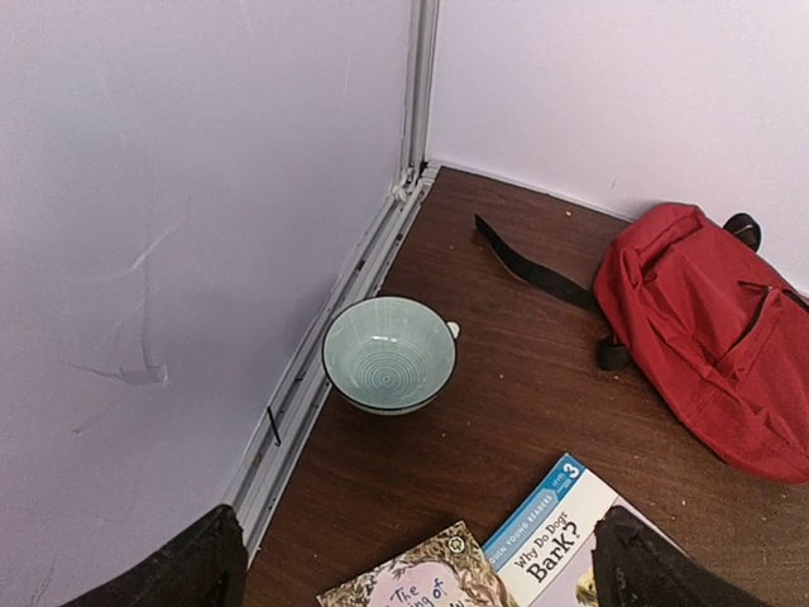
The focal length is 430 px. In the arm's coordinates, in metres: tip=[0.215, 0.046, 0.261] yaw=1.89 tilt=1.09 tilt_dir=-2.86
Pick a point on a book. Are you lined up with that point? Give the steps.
Book: pixel (445, 572)
Where the gripper would land if lowered straight down: (397, 581)
Gap right in the image ≈ 0.036 m
Gap up in the image ≈ 0.008 m
Image right, in the arm's axes = (cos(yaw), sin(yaw)) = (cos(1.89), sin(1.89)) = (-0.314, 0.949)
Image up, in the arm's axes = (-sin(yaw), cos(yaw)) = (-0.949, -0.314)
Move = gap right × image right + gap up × image up = 0.036 × (-0.314, 0.949) + 0.008 × (-0.949, -0.314) = (-0.019, 0.032) m
New position = tip + move = (0.215, 0.046) + (-0.019, 0.032) = (0.196, 0.078) m
Length of the move = √((-0.019)² + 0.032²) = 0.037 m
Lined up (within 0.02 m)? 0.037 ≥ 0.02, so no
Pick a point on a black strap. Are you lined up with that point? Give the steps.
Black strap: pixel (540, 277)
Where the gripper would land if lowered straight down: (397, 581)
Gap right in the image ≈ 0.160 m
Gap up in the image ≈ 0.324 m
Image right, in the arm's axes = (cos(yaw), sin(yaw)) = (cos(1.89), sin(1.89)) = (-0.314, 0.949)
Image up, in the arm's axes = (-sin(yaw), cos(yaw)) = (-0.949, -0.314)
Move = gap right × image right + gap up × image up = 0.160 × (-0.314, 0.949) + 0.324 × (-0.949, -0.314) = (-0.358, 0.050) m
New position = tip + move = (0.215, 0.046) + (-0.358, 0.050) = (-0.143, 0.096) m
Length of the move = √((-0.358)² + 0.050²) = 0.361 m
Lined up (within 0.02 m)? 0.361 ≥ 0.02, so no
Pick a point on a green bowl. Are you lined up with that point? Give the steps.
Green bowl: pixel (388, 348)
Where the gripper would land if lowered straight down: (397, 581)
Gap right in the image ≈ -0.014 m
Gap up in the image ≈ 0.203 m
Image right, in the arm's axes = (cos(yaw), sin(yaw)) = (cos(1.89), sin(1.89)) = (-0.314, 0.949)
Image up, in the arm's axes = (-sin(yaw), cos(yaw)) = (-0.949, -0.314)
Move = gap right × image right + gap up × image up = -0.014 × (-0.314, 0.949) + 0.203 × (-0.949, -0.314) = (-0.188, -0.077) m
New position = tip + move = (0.215, 0.046) + (-0.188, -0.077) = (0.027, -0.031) m
Length of the move = √((-0.188)² + (-0.077)²) = 0.203 m
Lined up (within 0.02 m)? 0.203 ≥ 0.02, so no
